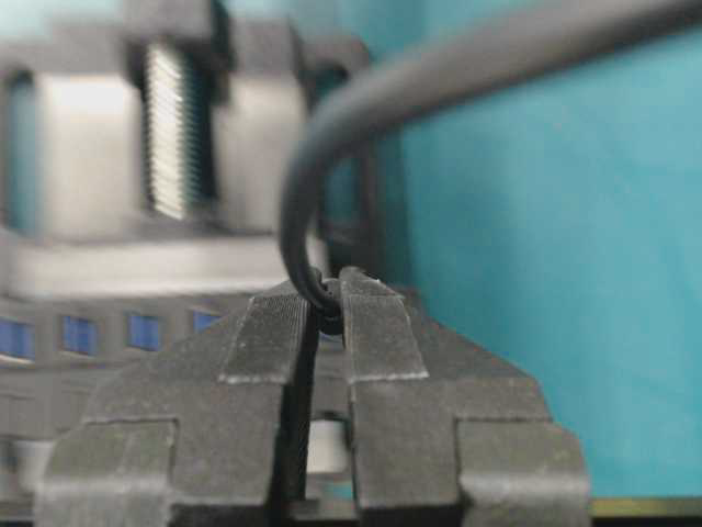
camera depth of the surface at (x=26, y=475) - 23cm
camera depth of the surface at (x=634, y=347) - 31cm
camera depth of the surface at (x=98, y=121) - 27cm
